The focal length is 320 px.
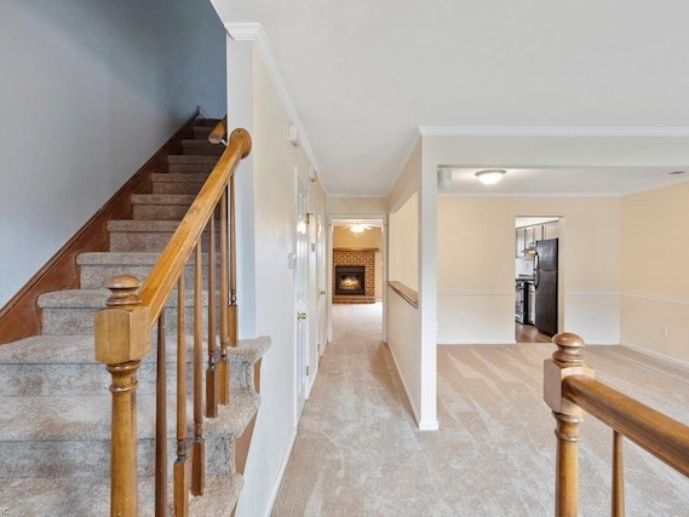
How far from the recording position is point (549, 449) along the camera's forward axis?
2171 mm

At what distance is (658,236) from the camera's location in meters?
4.08

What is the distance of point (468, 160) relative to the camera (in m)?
2.45

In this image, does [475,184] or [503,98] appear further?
[475,184]

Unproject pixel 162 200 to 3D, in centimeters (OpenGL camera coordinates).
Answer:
(-121, 39, -216)

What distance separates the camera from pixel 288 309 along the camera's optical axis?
2147mm

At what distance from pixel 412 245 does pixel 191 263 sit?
3.92 m

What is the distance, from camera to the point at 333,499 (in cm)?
177

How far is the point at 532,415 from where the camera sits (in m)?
2.62

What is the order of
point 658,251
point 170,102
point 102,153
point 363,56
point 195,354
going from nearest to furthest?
point 195,354 < point 363,56 < point 102,153 < point 170,102 < point 658,251

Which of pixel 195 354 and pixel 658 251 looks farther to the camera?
pixel 658 251

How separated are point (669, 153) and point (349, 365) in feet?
11.8

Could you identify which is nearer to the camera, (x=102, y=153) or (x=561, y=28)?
(x=561, y=28)

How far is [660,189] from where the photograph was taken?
406 cm

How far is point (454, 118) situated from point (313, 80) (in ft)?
3.48

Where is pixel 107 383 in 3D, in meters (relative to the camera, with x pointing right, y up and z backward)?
(-0.95, -0.50, -1.31)

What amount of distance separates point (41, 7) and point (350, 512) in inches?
116

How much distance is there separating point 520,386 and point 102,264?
12.0ft

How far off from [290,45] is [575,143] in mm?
2234

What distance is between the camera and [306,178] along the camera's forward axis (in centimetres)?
290

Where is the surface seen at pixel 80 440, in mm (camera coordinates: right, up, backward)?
(-858, -592, -1062)

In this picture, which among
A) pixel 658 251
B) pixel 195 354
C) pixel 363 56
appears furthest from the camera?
pixel 658 251

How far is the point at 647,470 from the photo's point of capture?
195 cm
